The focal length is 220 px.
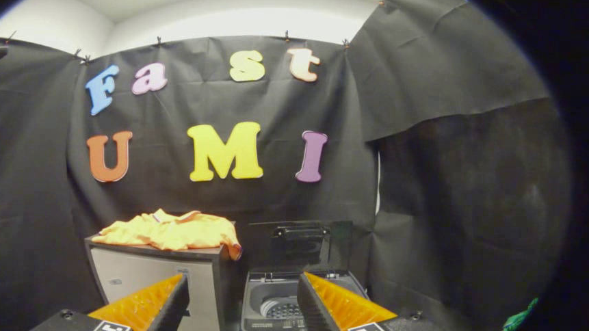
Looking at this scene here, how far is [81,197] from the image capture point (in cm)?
81.7

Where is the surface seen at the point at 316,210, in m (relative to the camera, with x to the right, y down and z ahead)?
(0.119, 0.266, 1.125)

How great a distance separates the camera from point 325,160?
114.7cm

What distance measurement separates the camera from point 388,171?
105.0 centimetres

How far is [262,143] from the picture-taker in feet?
3.554

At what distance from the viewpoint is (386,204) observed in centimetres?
103.3

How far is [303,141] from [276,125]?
6.57 inches

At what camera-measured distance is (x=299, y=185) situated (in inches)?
43.96

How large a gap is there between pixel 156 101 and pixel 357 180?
1157 millimetres

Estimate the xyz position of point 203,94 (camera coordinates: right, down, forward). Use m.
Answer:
(-0.448, -0.443, 1.024)

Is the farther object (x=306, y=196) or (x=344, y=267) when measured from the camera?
(x=306, y=196)

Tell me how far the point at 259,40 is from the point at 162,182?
3.627 feet

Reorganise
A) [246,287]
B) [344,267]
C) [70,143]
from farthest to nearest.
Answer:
1. [70,143]
2. [344,267]
3. [246,287]

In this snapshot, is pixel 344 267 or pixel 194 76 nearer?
pixel 344 267

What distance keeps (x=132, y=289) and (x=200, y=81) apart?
3.669ft

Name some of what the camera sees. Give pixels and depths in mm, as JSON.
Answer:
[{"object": "drum", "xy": [283, 308], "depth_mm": 540}, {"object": "small grey cabinet", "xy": [203, 319], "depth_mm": 396}, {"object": "yellow garment", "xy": [174, 230], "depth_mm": 501}]

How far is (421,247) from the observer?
0.780m

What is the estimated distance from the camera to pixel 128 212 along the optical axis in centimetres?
91.9
